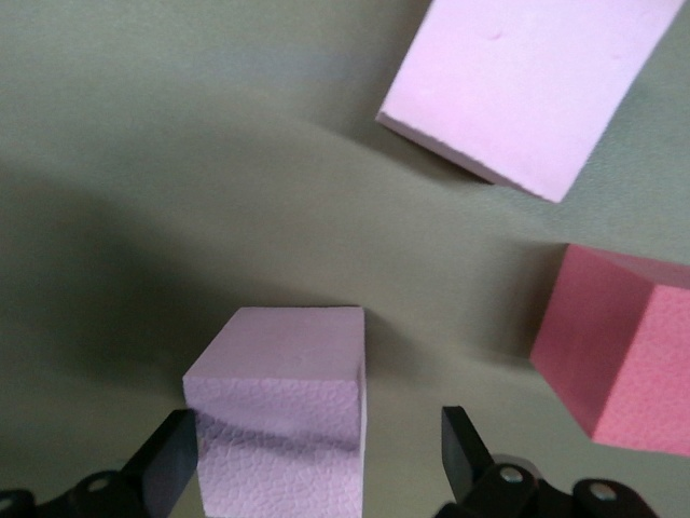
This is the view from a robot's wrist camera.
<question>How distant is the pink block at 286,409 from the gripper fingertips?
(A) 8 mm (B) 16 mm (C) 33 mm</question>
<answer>(C)</answer>
